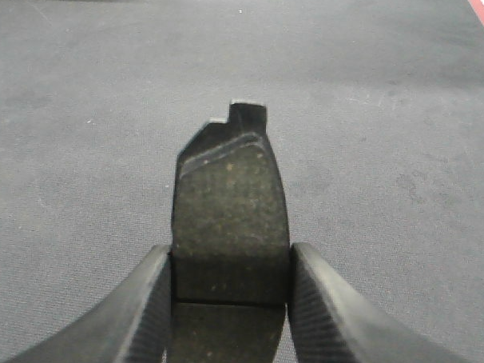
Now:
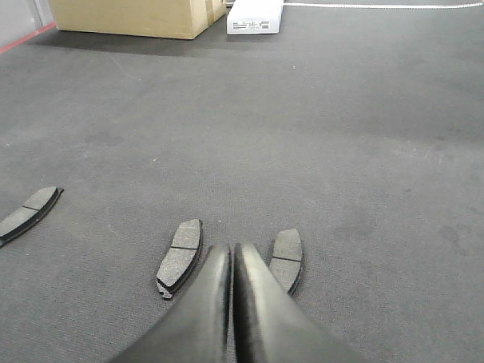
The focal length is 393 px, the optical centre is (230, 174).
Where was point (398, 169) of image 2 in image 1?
[352, 118]
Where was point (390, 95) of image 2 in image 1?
[342, 39]
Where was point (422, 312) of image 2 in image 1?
[382, 266]
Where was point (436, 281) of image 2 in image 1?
[394, 233]
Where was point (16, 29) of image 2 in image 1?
out of view
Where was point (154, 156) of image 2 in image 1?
[89, 117]
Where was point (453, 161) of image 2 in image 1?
[406, 106]
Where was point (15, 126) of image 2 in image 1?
out of view
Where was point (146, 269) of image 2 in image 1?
[86, 246]
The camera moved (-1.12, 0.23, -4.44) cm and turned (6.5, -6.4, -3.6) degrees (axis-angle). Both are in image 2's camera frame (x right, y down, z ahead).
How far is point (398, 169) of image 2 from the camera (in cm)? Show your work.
In image 1: (352, 118)
Lens distortion: small
Without the rotation = (352, 118) rotated by (-6.5, 6.4, 3.6) degrees = (403, 171)
Parallax in x = 403 − 398 = 5 px, too small to triangulate
Depth by eye ≈ 56.3 cm
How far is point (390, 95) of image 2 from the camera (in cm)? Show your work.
In image 1: (342, 39)
Lens distortion: small
Without the rotation = (342, 39) rotated by (-6.5, 6.4, 3.6) degrees = (394, 92)
Parallax in x = 394 − 390 = 4 px, too small to triangulate
Depth by eye ≈ 74.3 cm
